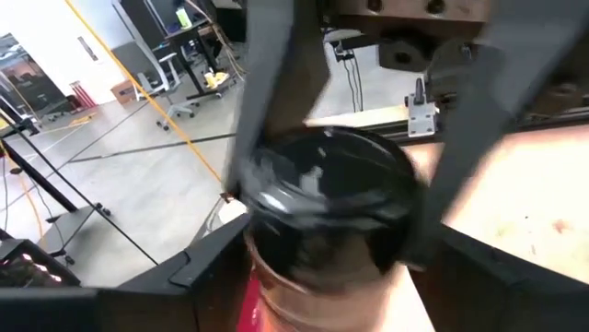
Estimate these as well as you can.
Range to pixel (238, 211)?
Approx. 45.4 centimeters
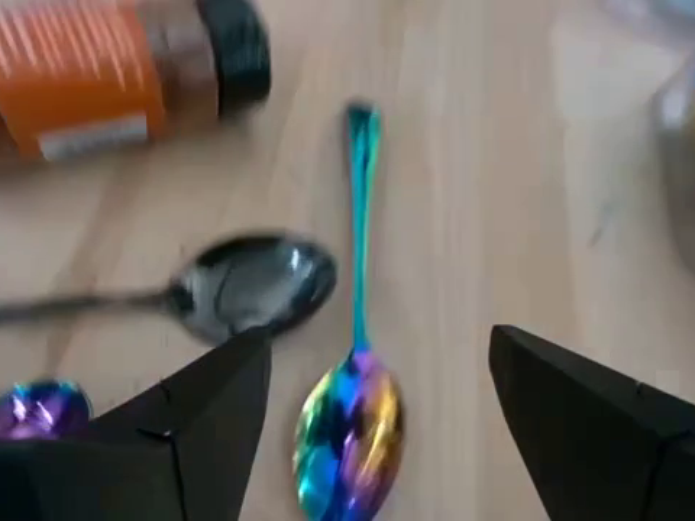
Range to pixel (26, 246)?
Approx. 14.9 centimeters
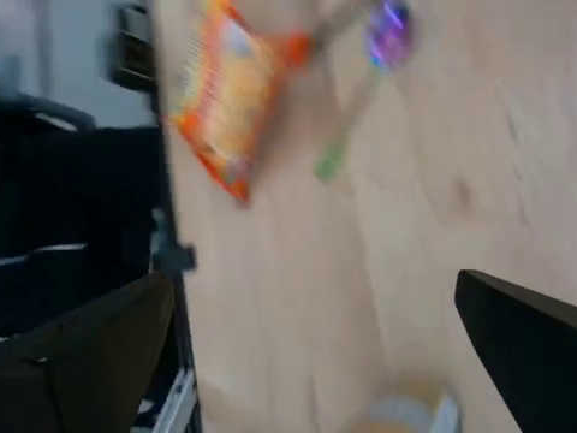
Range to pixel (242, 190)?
Approx. 34.0 centimeters
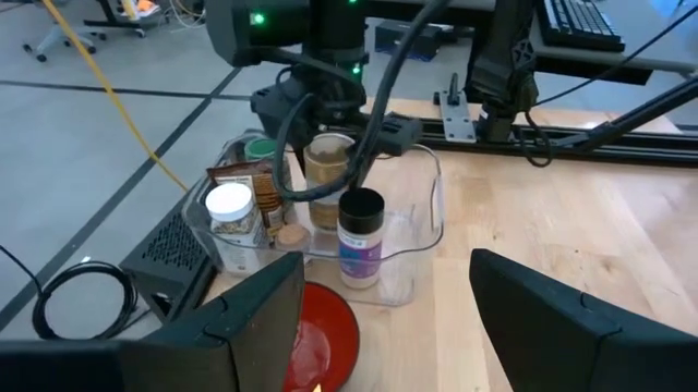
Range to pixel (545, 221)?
Approx. 47.5 centimeters
